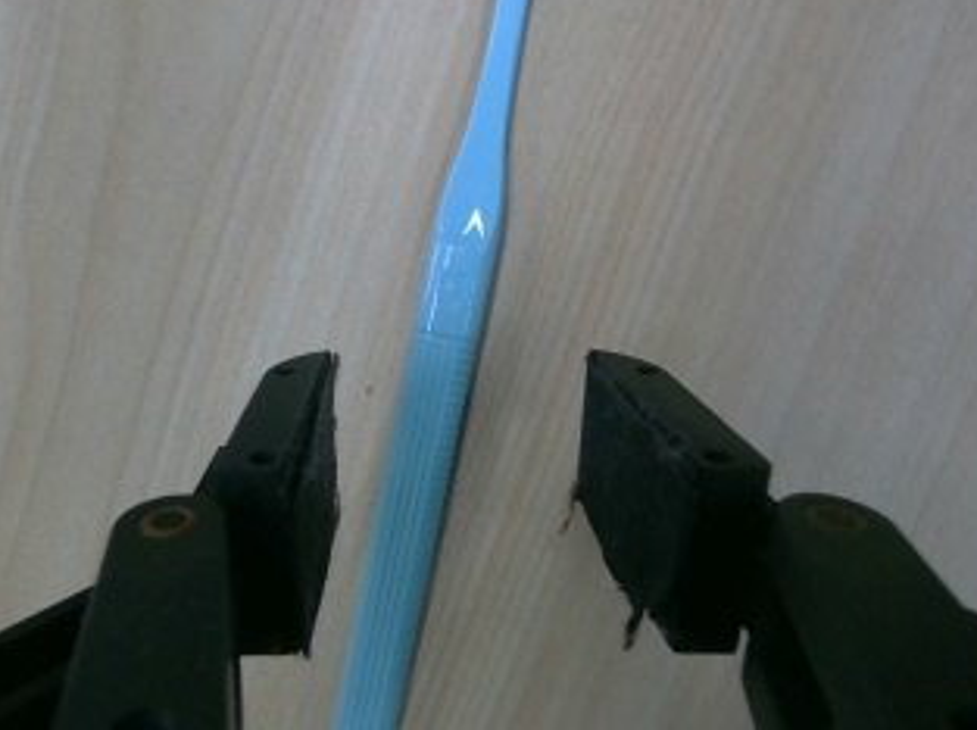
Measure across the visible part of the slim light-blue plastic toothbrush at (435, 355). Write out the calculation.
True span ~ 1.3 cm
Endpoints: (410, 350), (474, 364)
Span in pixels = sqrt((474 - 410)**2 + (364 - 350)**2) = 66 px
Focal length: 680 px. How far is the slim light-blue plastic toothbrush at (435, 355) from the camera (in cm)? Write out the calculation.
Depth = focal length * true span / span in pixels = 680 * 1.3 / 66 = 13.4 cm
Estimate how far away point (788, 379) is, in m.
0.125
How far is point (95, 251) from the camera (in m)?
0.144
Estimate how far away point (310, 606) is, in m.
0.077
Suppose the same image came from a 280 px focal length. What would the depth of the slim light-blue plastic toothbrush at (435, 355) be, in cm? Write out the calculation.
Depth = focal length * true span / span in pixels = 280 * 1.3 / 66 = 5.5 cm
